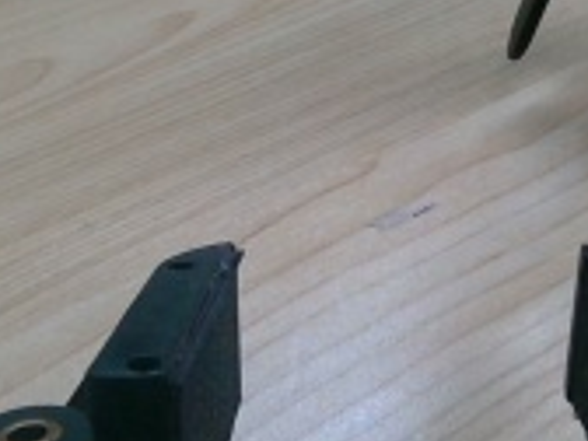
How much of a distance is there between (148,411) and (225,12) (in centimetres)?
20.7

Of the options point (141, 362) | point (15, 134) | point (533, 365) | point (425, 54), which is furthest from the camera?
point (425, 54)

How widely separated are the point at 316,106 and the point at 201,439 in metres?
0.153

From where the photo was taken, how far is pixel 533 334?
162 millimetres

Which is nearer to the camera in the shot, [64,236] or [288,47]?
[64,236]

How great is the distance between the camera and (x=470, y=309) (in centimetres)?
16.7

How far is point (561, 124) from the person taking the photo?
0.219 meters

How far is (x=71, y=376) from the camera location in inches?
6.00

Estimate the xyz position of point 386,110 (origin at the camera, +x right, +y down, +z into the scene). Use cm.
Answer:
(2.7, -3.2, 22.1)

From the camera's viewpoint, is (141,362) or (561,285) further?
(561,285)

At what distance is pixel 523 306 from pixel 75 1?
0.180 m

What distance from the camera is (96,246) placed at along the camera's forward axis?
0.179 m

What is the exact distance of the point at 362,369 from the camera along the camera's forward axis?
15.5cm

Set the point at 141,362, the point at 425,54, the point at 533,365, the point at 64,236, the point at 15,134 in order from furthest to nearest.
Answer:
the point at 425,54
the point at 15,134
the point at 64,236
the point at 533,365
the point at 141,362

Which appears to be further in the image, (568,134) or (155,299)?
(568,134)

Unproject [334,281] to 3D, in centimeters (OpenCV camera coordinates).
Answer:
(0.9, 1.4, 17.3)

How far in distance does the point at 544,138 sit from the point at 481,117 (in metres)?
0.019

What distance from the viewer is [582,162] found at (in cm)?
20.6

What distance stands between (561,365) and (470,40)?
130 millimetres

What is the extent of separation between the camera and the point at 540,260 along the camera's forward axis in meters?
0.179

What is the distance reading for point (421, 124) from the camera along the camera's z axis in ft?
0.711

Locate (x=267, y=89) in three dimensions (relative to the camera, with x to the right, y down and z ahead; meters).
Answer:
(-0.007, -0.038, 0.227)

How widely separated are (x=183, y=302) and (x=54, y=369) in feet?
0.261
